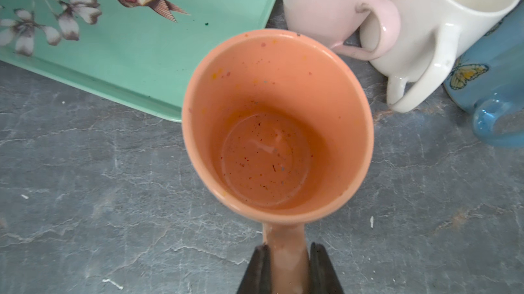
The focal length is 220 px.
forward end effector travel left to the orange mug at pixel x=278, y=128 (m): 0.088
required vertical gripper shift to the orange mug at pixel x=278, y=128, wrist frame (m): up 0.017
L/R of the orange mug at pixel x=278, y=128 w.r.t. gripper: left
